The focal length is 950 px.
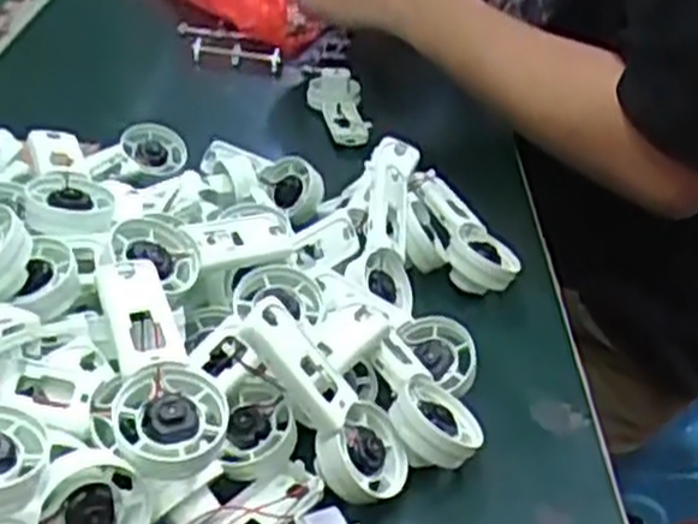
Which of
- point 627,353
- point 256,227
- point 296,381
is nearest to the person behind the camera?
point 296,381

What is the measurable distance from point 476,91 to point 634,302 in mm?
205

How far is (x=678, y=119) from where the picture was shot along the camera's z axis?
1.840ft

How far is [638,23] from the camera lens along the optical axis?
0.591 metres

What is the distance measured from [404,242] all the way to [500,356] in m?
0.078

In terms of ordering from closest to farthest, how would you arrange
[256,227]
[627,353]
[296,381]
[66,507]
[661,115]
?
1. [66,507]
2. [296,381]
3. [256,227]
4. [661,115]
5. [627,353]

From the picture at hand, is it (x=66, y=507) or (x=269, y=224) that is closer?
(x=66, y=507)

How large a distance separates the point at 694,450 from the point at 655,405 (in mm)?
113

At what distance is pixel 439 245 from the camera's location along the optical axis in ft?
1.709

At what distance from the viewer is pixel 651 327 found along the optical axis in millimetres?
756

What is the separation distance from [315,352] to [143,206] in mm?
131

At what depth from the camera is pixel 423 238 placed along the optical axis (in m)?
0.532

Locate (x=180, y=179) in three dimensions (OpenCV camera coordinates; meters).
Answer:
(-0.098, -0.048, 0.555)

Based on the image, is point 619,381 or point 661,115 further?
point 619,381

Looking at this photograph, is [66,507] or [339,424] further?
[339,424]

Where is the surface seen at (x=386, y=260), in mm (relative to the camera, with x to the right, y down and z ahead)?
(19, -1, 489)

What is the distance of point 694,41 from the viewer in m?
0.544

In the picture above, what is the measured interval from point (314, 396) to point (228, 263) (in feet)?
0.257

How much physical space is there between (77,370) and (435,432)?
146 millimetres

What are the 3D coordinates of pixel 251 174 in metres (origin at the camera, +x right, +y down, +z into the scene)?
(-0.057, -0.051, 0.560)

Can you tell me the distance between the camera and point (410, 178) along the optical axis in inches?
21.44

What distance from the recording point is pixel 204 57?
0.776 m

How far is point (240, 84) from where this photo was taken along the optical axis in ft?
2.576
